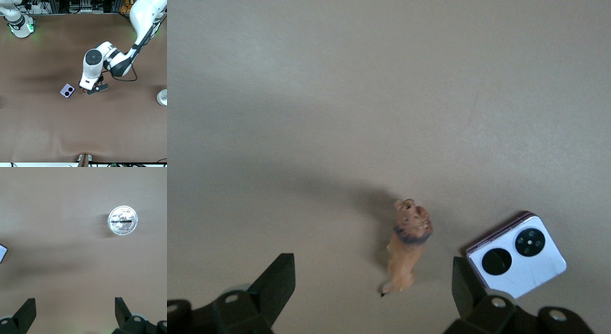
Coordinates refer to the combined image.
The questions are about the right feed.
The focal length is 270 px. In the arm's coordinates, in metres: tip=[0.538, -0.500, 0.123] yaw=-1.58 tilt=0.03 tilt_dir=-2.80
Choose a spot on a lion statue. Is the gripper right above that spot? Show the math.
Lion statue: pixel (406, 246)
Where the gripper would land: (380, 215)
Gap right in the image ~ 0.024 m
Gap up in the image ~ -0.015 m
Image right, in the arm's axes = (cos(yaw), sin(yaw)) = (cos(-1.58), sin(-1.58)) = (-0.009, -1.000)
Image up, in the arm's axes = (-sin(yaw), cos(yaw)) = (1.000, -0.009)
Move = gap right * image right + gap up * image up = 0.024 * (-0.009, -1.000) + (-0.015) * (1.000, -0.009) = (-0.015, -0.024) m
Goal = tip + move = (0.538, -0.500) + (-0.015, -0.024) = (0.523, -0.524) m
Distance to move = sqrt((-0.015)**2 + (-0.024)**2) = 0.028 m
Lined up (within 0.02 m)? 0.028 >= 0.02, so no
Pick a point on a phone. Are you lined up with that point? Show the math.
Phone: pixel (517, 253)
Where the gripper would land: (380, 215)
Gap right in the image ~ 0.144 m
Gap up in the image ~ -0.044 m
Image right, in the arm's axes = (cos(yaw), sin(yaw)) = (cos(-1.58), sin(-1.58)) = (-0.009, -1.000)
Image up, in the arm's axes = (-sin(yaw), cos(yaw)) = (1.000, -0.009)
Move = gap right * image right + gap up * image up = 0.144 * (-0.009, -1.000) + (-0.044) * (1.000, -0.009) = (-0.045, -0.144) m
Goal = tip + move = (0.538, -0.500) + (-0.045, -0.144) = (0.493, -0.644) m
Distance to move = sqrt((-0.045)**2 + (-0.144)**2) = 0.151 m
Lined up (within 0.02 m)? 0.151 >= 0.02, so no
